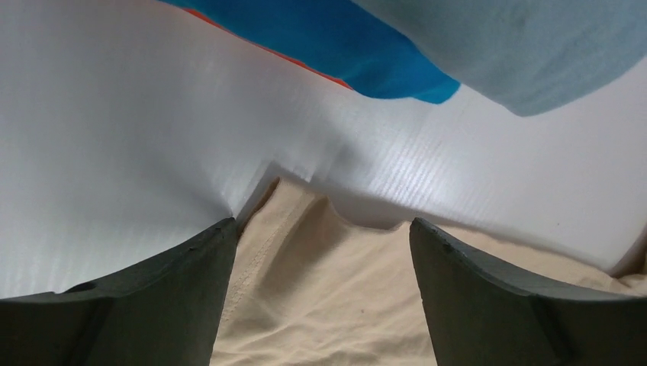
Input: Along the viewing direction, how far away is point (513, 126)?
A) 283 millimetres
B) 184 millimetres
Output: B)
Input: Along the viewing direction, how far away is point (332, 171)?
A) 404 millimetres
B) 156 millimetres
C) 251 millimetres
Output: B)
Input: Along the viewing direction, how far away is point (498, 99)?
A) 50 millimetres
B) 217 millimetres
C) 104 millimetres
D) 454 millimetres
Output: C)
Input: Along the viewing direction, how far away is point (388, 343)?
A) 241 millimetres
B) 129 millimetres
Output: A)
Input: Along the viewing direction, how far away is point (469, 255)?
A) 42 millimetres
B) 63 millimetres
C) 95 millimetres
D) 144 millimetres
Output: C)
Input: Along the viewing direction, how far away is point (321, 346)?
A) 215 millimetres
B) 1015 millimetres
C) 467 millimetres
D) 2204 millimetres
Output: A)
